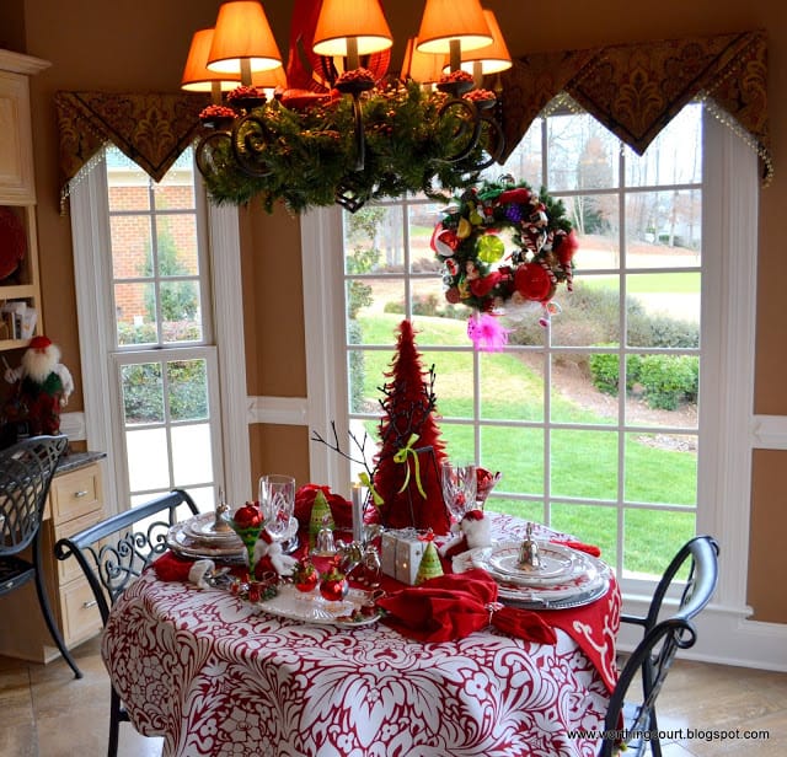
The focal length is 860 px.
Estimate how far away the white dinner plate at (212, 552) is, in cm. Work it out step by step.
Opposite edges: (166, 536), (245, 557)
Physical span ≈ 21.6 cm
Span in pixels = sqrt((245 - 166)^2 + (557 - 536)^2) = 82 px
Distance = focal length * physical span / span in pixels = 860 * 21.6 / 82 = 226.5 cm
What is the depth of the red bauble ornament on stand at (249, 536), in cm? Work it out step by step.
Opposite edges: (223, 512), (252, 572)
Physical span ≈ 16.2 cm
Span in pixels = sqrt((252 - 223)^2 + (572 - 512)^2) = 67 px
Distance = focal length * physical span / span in pixels = 860 * 16.2 / 67 = 207.9 cm
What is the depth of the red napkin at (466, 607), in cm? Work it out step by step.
Opposite edges: (385, 620), (546, 622)
Physical span ≈ 34.6 cm
Span in pixels = sqrt((546 - 385)^2 + (622 - 620)^2) = 161 px
Distance = focal length * physical span / span in pixels = 860 * 34.6 / 161 = 184.8 cm
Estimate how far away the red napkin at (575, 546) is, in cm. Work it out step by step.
Opposite edges: (553, 539), (600, 556)
Physical span ≈ 13.4 cm
Span in pixels = sqrt((600 - 553)^2 + (556 - 539)^2) = 50 px
Distance = focal length * physical span / span in pixels = 860 * 13.4 / 50 = 230.5 cm
